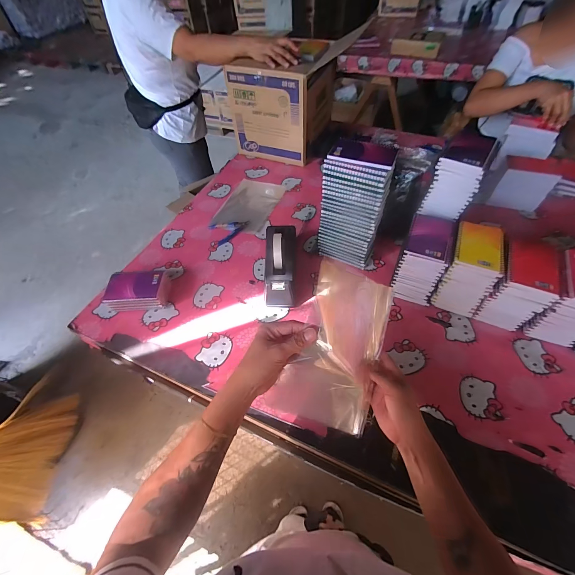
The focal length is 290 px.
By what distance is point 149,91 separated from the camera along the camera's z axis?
4.336 ft

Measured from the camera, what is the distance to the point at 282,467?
128.5 centimetres

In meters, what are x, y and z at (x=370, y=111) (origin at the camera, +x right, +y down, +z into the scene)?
(0.629, -1.332, 2.201)

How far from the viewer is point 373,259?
0.808 metres

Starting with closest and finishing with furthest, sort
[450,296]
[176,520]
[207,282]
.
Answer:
1. [176,520]
2. [450,296]
3. [207,282]

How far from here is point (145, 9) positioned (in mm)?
1040

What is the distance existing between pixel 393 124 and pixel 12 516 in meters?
2.873

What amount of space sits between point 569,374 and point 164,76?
5.546ft

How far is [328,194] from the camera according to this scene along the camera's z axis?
66.4 cm

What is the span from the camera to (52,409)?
1.240 meters

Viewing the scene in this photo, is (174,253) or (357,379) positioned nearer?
(357,379)

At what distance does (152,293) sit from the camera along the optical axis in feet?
2.299

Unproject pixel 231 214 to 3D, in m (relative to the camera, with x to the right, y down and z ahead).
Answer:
(-0.183, -0.235, 0.940)

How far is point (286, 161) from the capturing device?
112.6 centimetres

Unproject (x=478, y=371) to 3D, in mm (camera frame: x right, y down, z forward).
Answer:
(398, 175, 605)

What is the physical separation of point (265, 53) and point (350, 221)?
2.151 ft

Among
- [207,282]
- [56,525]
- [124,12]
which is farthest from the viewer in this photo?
[56,525]

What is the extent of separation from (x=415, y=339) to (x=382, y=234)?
30.4 cm

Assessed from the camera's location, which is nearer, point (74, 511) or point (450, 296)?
point (450, 296)

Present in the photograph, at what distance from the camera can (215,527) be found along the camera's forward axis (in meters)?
1.196

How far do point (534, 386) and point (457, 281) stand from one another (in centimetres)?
24.9

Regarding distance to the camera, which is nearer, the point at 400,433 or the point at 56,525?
the point at 400,433

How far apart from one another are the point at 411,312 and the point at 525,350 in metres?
0.239
